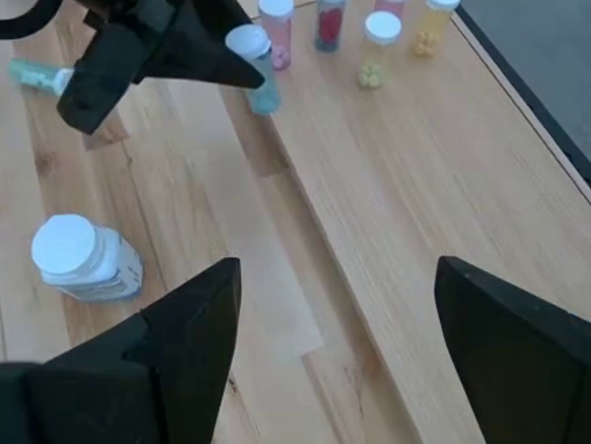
In the gripper frame, the pink bottle seen at x=274, y=3's up/down displacement from the approach line is 7.8 cm up.
The white bottle seen at x=86, y=260 lies roughly 21.5 cm from the fingertips.
The axial distance from the jaws to the pink bottle seen at x=274, y=3 is 26.5 cm.
To grasp the pink bottle seen at x=274, y=3, the jaws have to slide left.
